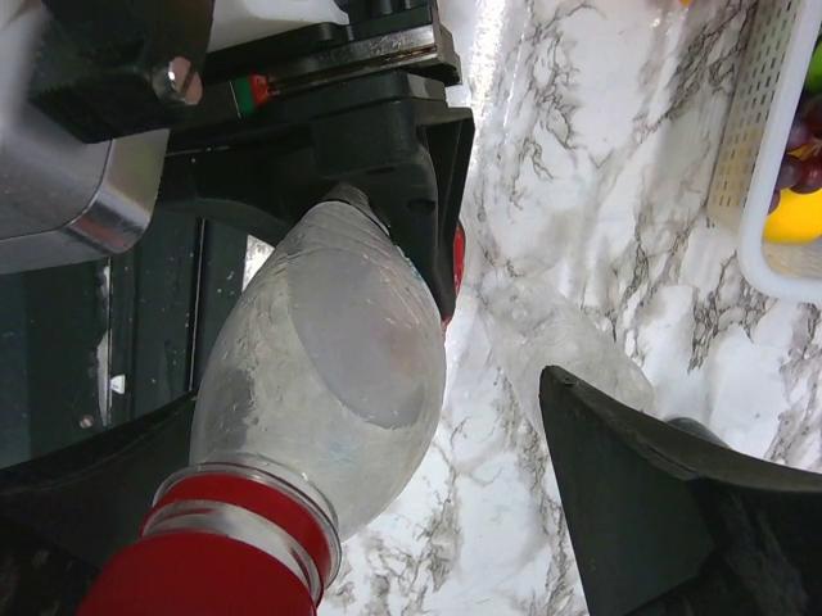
| the white fruit basket at (786, 270) from gripper fingertips | 29 centimeters |
